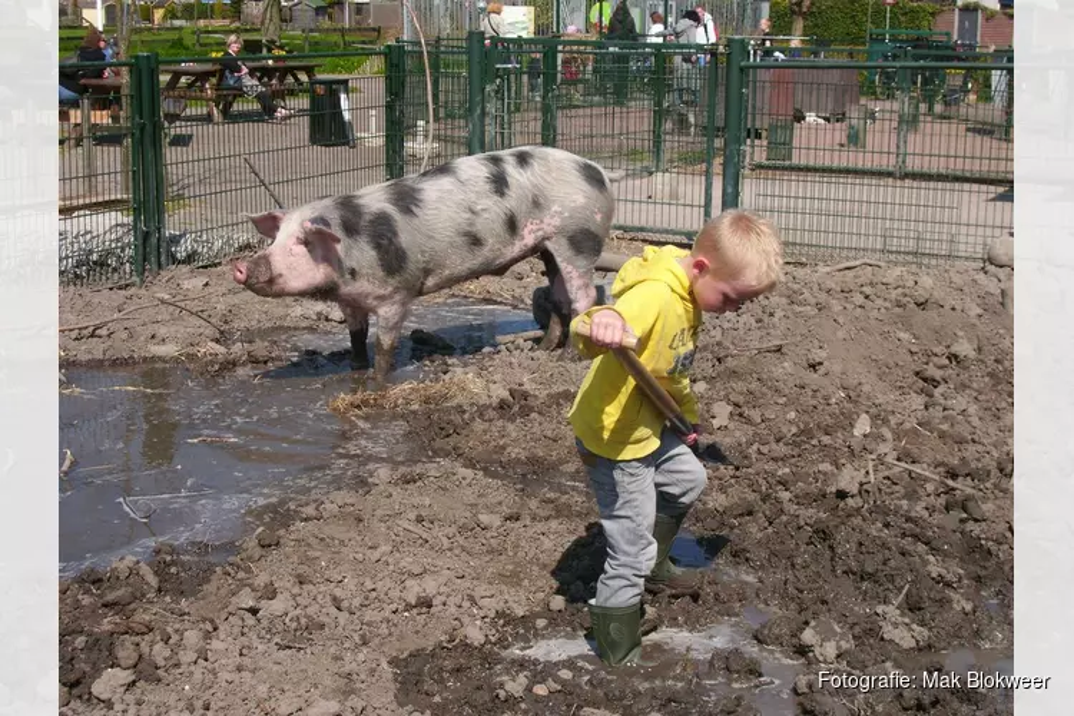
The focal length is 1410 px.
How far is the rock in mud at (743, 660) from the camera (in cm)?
438.3
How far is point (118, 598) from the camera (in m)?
4.742
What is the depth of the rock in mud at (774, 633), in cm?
458.2
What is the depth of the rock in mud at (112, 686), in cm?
412.9
